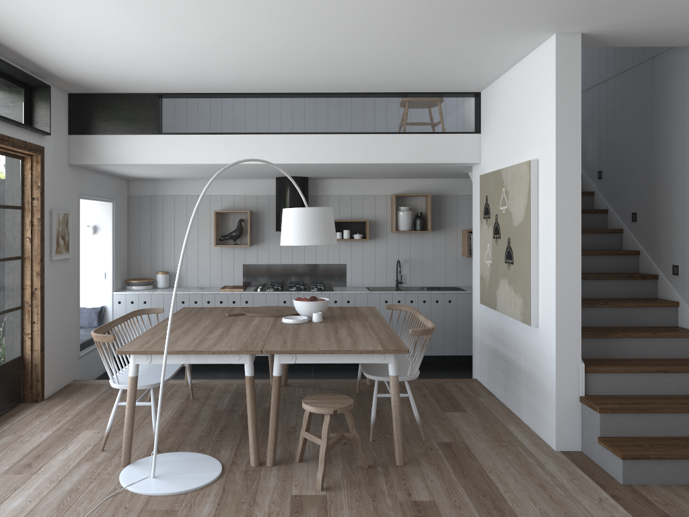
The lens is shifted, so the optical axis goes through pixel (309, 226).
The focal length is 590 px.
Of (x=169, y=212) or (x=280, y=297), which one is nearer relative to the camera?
(x=280, y=297)

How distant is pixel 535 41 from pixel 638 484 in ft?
9.68

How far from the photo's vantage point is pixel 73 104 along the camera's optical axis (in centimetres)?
582

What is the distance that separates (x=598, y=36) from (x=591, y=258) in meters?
1.96

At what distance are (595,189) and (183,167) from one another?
4.18 meters

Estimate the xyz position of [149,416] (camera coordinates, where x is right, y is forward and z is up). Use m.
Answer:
(-1.30, 4.82, -1.54)

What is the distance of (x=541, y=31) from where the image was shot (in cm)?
402

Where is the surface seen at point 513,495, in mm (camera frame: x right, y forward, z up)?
(1158, 3380, -1530)

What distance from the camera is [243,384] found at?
19.0ft

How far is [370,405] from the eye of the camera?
5093 millimetres

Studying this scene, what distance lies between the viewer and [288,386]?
18.8ft

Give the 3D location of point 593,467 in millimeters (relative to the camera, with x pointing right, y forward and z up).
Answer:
(1805, 3773, -1528)

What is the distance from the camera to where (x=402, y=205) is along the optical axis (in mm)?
7716

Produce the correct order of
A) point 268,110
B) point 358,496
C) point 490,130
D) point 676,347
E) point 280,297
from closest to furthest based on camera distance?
point 358,496 → point 676,347 → point 490,130 → point 268,110 → point 280,297

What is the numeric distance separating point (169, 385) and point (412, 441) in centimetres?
259

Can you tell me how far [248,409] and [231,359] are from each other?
337mm

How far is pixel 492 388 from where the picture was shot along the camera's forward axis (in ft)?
17.9

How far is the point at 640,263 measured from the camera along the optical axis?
5.15 meters

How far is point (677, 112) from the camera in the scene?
466 cm

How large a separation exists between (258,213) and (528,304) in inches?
162

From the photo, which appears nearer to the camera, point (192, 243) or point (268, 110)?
point (268, 110)

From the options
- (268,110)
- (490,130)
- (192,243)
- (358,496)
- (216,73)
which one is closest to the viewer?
(358,496)
